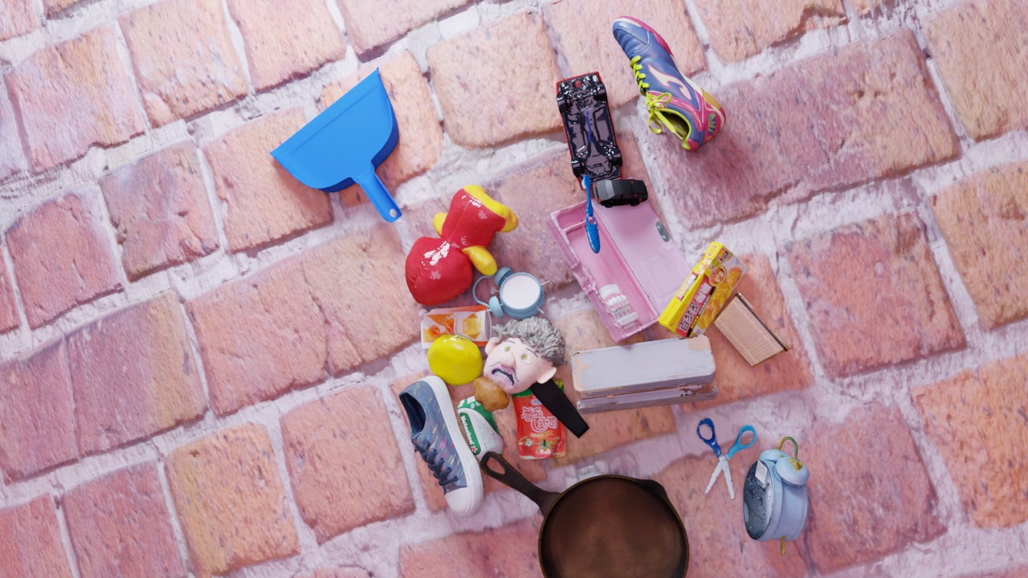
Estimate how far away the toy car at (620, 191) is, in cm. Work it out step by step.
Edges: (593, 194), (647, 190)
Physical span across the view ≈ 8.6 cm
Span in the image = √((647 − 593)² + (194 − 190)²) = 54 px
Focal length ≈ 740 px
Distance = focal length × physical span ÷ span in the image = 740 × 8.6 ÷ 54 = 117.9 cm
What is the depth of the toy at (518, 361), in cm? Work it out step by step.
Edges: (484, 352), (565, 352)
Physical span across the view ≈ 12.8 cm
Span in the image = 565 − 484 = 81 px
Distance = focal length × physical span ÷ span in the image = 740 × 12.8 ÷ 81 = 116.9 cm
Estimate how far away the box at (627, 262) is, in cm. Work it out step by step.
Edges: (579, 202), (652, 324)
Physical span across the view ≈ 22.9 cm
Span in the image = √((652 − 579)² + (324 − 202)²) = 142 px
Distance = focal length × physical span ÷ span in the image = 740 × 22.9 ÷ 142 = 119.3 cm
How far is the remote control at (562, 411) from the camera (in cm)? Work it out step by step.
Edges: (536, 382), (583, 434)
Physical span across the view ≈ 11.3 cm
Span in the image = √((583 − 536)² + (434 − 382)²) = 70 px
Distance = focal length × physical span ÷ span in the image = 740 × 11.3 ÷ 70 = 119.5 cm
